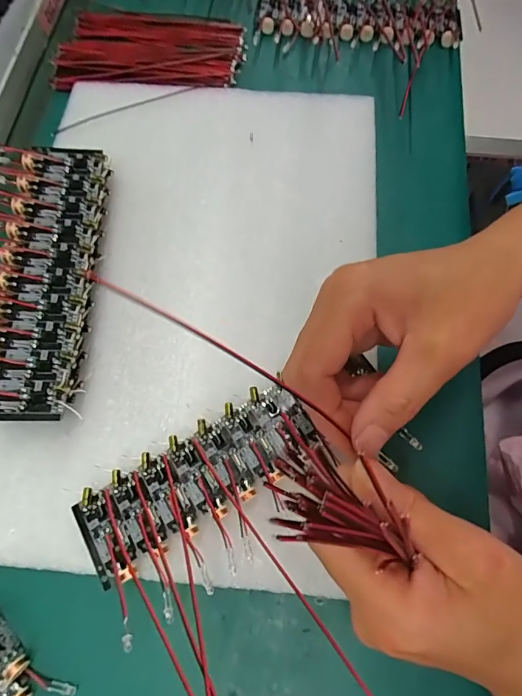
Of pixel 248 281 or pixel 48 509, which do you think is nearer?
pixel 48 509

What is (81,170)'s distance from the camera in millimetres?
255

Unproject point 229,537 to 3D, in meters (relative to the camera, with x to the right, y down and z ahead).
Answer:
(-0.014, 0.086, 0.194)

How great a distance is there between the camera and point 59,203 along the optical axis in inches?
9.68

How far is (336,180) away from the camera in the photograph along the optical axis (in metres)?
0.278

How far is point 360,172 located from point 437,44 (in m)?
0.157

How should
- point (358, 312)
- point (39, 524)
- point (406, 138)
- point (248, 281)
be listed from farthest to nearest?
point (406, 138)
point (248, 281)
point (39, 524)
point (358, 312)

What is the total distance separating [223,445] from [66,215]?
0.156 m

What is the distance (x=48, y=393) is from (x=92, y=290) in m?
0.069

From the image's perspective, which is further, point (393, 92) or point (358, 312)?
point (393, 92)

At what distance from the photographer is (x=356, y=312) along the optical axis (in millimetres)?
155

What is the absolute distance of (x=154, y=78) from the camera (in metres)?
0.319

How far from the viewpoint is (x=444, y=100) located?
32.4 cm

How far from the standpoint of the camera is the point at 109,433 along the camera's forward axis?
0.223 metres

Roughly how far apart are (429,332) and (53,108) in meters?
0.332

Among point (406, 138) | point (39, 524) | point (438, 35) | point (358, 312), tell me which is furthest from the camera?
point (438, 35)

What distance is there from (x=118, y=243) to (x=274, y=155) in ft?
0.392

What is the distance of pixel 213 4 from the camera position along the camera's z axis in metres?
0.367

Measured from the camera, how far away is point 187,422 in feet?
0.730

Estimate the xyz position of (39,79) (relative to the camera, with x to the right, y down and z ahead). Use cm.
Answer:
(-17.3, -21.0, 33.6)

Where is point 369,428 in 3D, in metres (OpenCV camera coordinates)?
(0.040, 0.030, 0.160)
